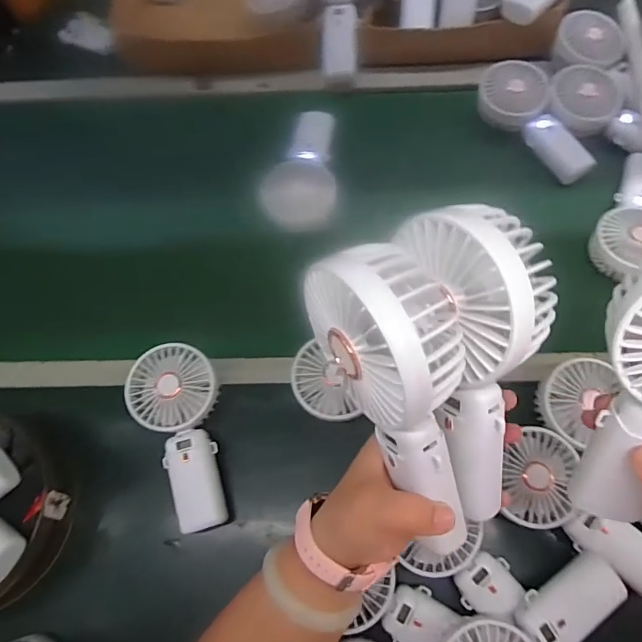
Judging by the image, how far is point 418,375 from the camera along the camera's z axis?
194 millimetres

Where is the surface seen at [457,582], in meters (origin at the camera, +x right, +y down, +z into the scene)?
(0.121, 0.232, 0.398)

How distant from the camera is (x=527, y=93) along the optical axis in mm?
602

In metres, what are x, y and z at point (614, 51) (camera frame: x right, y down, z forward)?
(0.386, -0.353, 0.613)

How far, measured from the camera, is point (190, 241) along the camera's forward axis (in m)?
0.983

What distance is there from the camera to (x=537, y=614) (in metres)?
0.360

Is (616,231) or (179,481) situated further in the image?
(616,231)

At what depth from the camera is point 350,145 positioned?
0.647m

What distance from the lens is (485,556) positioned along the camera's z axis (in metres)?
0.399

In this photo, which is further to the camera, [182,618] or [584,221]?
[584,221]

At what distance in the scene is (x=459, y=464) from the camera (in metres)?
0.260

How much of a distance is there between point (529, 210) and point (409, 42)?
0.304m

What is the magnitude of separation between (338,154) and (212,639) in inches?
21.95

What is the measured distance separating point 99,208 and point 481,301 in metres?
0.763

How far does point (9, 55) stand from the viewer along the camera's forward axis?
31.79 inches

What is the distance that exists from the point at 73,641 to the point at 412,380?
1.541 feet

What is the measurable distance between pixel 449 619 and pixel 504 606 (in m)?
0.048

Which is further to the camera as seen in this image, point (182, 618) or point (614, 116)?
point (614, 116)

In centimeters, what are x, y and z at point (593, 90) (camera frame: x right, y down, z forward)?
(34.8, -29.2, 59.4)

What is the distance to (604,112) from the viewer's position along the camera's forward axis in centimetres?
59.1

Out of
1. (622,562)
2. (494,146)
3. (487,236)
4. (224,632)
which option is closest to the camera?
(487,236)

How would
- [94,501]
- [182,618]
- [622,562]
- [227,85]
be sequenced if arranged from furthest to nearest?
[227,85]
[94,501]
[182,618]
[622,562]

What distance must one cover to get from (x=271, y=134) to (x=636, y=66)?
0.699 metres
